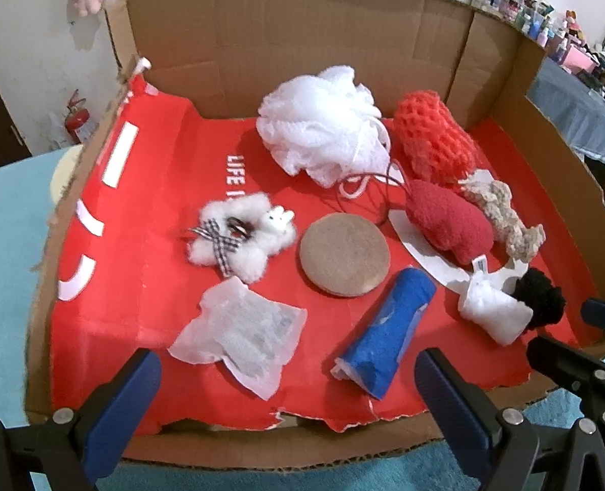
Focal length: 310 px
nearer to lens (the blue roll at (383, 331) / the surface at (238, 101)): the blue roll at (383, 331)
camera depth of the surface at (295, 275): 178 millimeters
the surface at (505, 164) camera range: 257 millimeters
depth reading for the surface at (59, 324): 101 millimeters
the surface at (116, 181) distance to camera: 167 millimeters
